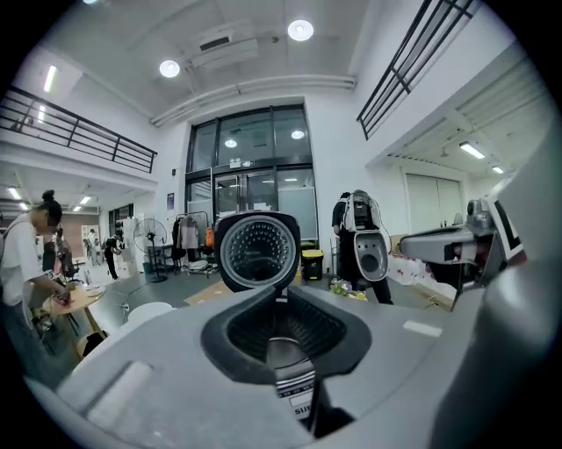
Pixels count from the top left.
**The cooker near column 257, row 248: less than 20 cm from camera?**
No.

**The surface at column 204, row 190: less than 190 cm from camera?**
No.

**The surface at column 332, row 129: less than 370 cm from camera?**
Yes.

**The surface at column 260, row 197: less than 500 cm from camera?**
Yes.

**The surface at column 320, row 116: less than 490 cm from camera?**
Yes.

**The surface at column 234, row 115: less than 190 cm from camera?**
No.

